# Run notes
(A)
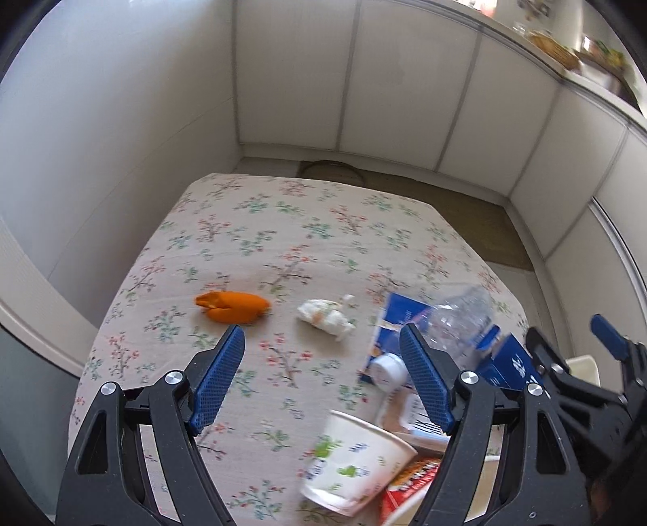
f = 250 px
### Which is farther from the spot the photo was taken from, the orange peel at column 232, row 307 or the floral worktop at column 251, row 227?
floral worktop

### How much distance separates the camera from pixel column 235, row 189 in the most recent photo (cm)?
38.4

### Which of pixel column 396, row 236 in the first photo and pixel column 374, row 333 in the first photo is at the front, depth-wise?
pixel column 374, row 333 in the first photo

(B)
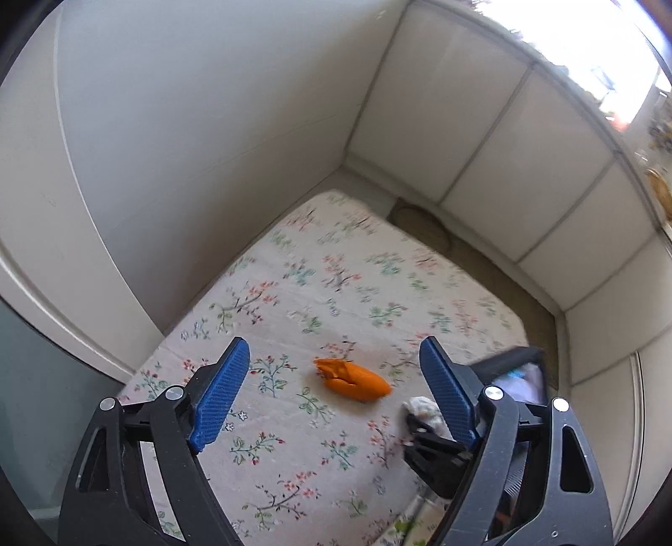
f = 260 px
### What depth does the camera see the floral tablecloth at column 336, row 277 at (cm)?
32.5

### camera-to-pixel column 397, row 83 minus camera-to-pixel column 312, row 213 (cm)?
23.7

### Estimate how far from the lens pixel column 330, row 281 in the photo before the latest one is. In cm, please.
29.3

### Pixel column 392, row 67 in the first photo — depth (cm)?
58.6

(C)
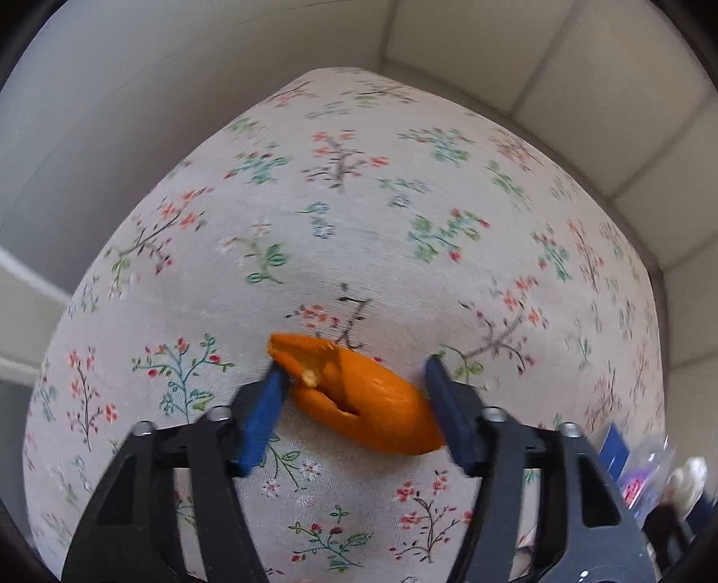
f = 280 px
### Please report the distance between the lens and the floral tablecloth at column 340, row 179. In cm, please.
14.8

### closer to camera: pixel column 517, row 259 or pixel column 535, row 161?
pixel column 517, row 259

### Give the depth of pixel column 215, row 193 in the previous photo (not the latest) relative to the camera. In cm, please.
38.7

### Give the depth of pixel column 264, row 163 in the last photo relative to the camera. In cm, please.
14.9

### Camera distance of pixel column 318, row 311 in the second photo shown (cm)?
29.1

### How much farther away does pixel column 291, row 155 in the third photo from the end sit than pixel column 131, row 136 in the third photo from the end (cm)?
59.2

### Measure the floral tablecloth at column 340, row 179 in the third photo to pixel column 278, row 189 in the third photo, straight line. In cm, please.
3.6

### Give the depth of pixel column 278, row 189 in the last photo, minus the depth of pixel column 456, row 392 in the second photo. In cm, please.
7.6

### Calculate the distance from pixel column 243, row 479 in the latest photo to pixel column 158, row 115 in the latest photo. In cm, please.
35.0

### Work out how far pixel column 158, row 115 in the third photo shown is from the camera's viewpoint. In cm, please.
19.9

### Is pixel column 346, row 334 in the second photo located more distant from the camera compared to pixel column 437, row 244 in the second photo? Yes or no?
no

